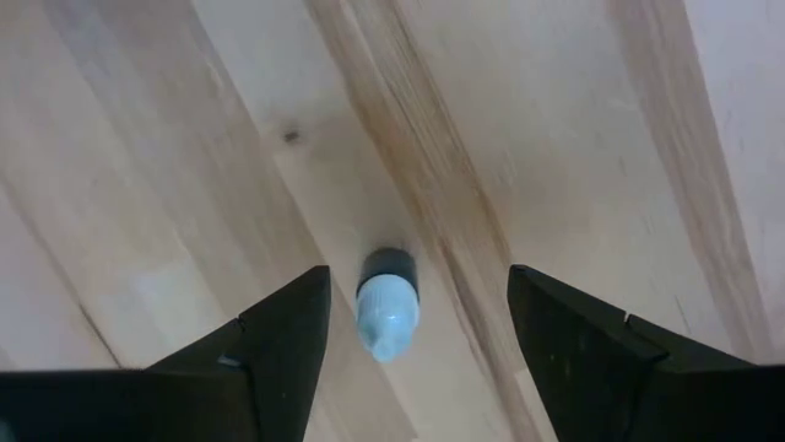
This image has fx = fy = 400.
the small bottle at (386, 305) less than 34 mm from the end effector fingertips
True or false?
=> true
